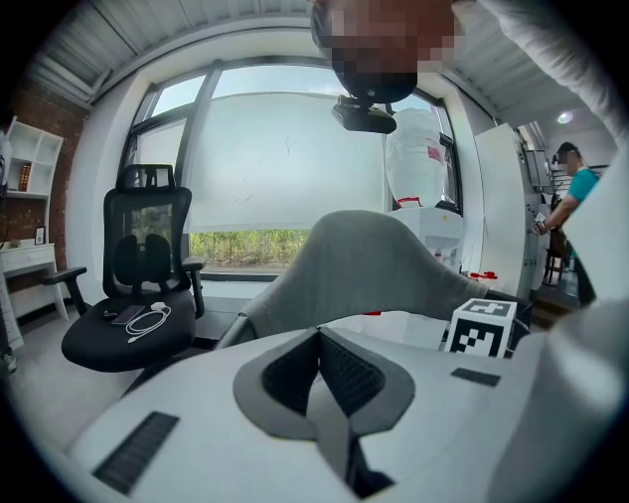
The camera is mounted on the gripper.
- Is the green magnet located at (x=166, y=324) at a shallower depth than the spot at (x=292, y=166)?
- The camera can't see the green magnet from here.
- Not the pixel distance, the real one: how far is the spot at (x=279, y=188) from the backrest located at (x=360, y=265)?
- Looks like 0.932 m.
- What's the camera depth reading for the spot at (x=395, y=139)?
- About 0.532 m from the camera.
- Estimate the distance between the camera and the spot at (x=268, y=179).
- It's 1.029 m away.
